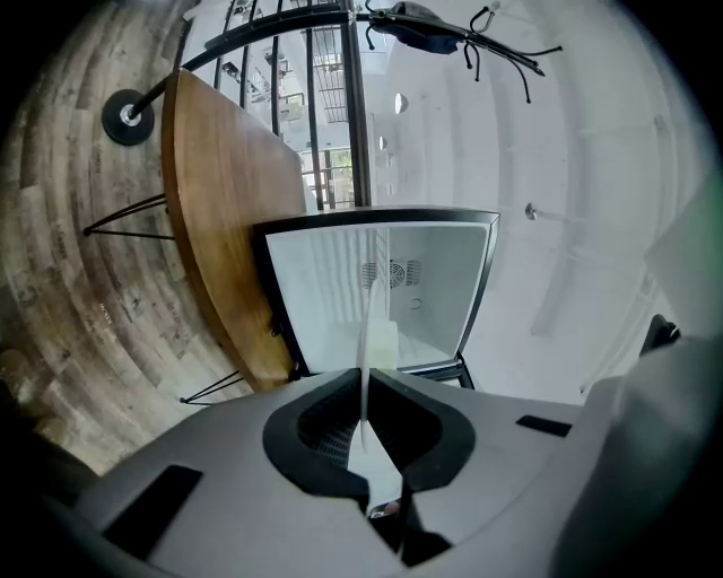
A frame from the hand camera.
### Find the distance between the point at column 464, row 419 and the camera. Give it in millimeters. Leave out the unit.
48

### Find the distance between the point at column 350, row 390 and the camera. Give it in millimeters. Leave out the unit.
88

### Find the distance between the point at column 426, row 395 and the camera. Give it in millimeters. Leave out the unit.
67

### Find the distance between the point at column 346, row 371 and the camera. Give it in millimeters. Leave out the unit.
96

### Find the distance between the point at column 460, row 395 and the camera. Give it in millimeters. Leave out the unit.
62

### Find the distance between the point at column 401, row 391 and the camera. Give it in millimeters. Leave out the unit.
73

